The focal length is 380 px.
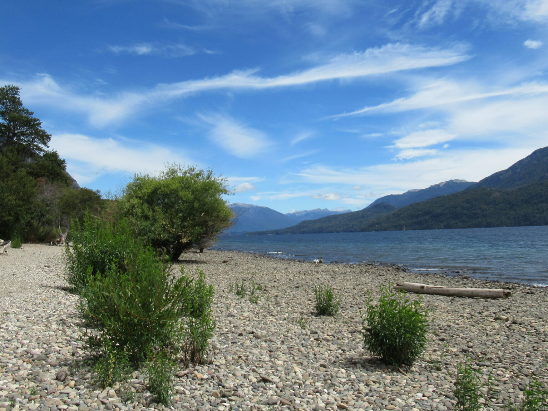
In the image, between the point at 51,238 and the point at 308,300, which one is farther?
the point at 51,238

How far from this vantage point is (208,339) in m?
7.83

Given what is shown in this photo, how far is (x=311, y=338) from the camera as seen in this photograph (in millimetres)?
9278

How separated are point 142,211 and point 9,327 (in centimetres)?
1866

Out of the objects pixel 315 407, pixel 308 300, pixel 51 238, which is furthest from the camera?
pixel 51 238

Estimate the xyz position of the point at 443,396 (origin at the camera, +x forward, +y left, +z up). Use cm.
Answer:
(618, -281, -317)

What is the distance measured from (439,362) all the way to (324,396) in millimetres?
3141

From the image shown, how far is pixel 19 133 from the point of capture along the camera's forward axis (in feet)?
158

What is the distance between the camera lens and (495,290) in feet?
57.0

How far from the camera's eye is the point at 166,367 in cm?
561

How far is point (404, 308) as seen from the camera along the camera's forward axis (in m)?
7.40

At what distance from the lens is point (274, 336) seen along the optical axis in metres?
9.14

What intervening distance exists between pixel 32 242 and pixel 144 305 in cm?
3825

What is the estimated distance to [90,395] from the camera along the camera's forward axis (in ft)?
17.1

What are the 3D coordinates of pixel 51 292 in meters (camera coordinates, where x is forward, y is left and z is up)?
(11.45, 6.48, -2.55)

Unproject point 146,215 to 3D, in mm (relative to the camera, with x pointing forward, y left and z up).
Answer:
(25753, 8478, -686)

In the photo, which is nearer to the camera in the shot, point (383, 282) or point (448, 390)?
point (448, 390)

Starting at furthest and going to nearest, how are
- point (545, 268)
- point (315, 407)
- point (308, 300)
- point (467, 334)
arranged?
point (545, 268) → point (308, 300) → point (467, 334) → point (315, 407)

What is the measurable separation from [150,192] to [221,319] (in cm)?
1826

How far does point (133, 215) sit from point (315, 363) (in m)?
20.7

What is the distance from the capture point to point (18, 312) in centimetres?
871

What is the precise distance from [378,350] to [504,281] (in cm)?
2078
